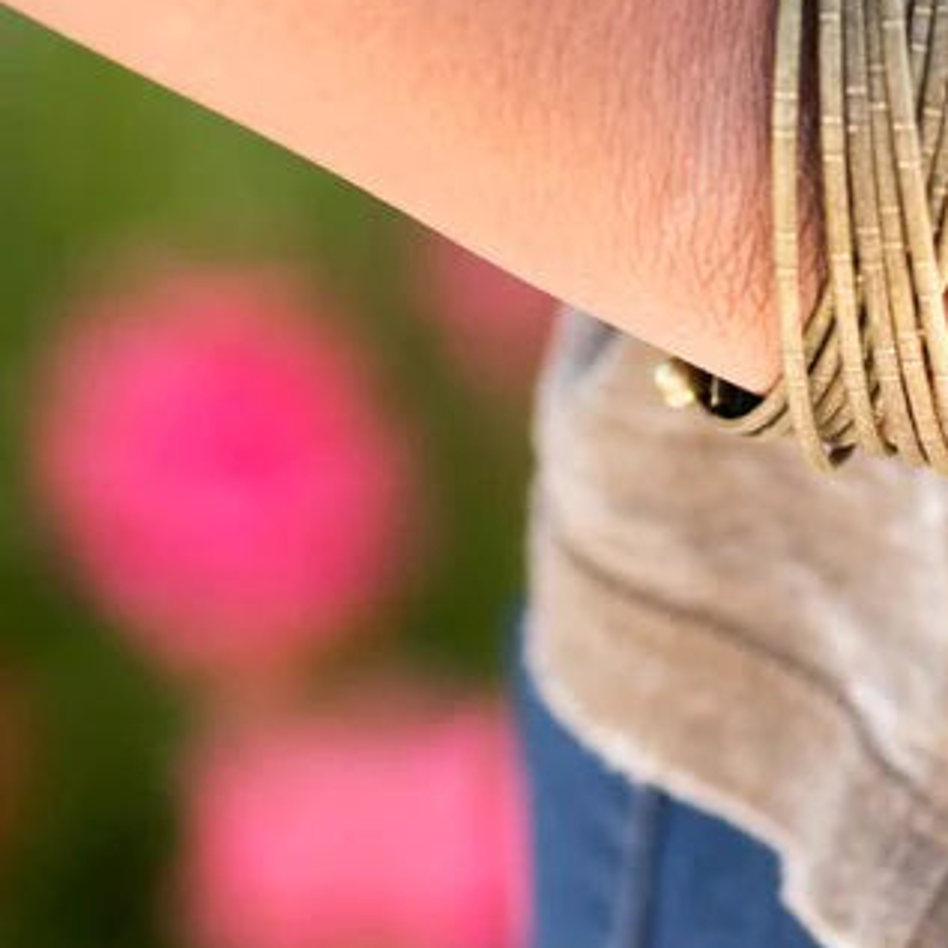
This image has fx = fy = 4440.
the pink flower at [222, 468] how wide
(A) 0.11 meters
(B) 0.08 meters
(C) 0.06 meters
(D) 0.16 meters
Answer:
B
